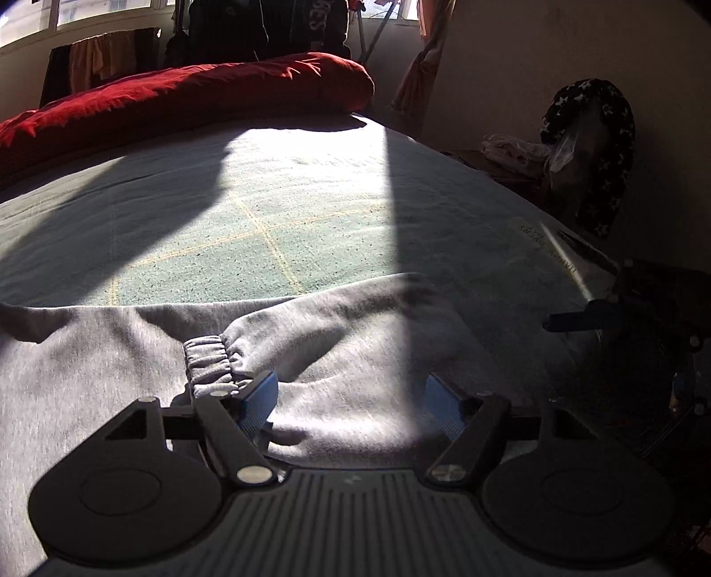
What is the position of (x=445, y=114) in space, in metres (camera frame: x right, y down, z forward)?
(0.535, -1.064, 1.633)

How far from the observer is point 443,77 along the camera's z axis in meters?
1.550

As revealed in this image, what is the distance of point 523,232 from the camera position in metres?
0.470

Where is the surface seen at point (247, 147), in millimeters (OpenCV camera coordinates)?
(-189, -278, 536)

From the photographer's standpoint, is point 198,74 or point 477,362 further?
point 198,74

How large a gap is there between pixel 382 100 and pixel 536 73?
118.0 cm

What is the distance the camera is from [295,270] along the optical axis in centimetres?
29.1

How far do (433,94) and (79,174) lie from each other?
186.9 cm

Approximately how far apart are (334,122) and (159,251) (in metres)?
0.678

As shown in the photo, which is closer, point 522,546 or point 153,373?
point 522,546

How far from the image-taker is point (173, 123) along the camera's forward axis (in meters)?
0.585

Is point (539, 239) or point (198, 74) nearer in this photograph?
point (539, 239)

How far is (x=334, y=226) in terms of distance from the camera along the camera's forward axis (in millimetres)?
358

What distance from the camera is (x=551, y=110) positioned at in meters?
0.846

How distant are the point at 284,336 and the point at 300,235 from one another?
0.163 metres

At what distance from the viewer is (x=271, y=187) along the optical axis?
413mm

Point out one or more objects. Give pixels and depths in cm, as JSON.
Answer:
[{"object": "rolled red duvet", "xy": [200, 93], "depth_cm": 59.3}, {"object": "ribbed cuff", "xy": [209, 362], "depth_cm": 17.4}, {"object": "grey sweatshirt", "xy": [338, 337], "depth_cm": 22.1}, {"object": "green sheet", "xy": [276, 222], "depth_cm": 34.4}]

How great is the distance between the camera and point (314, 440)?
0.159 m
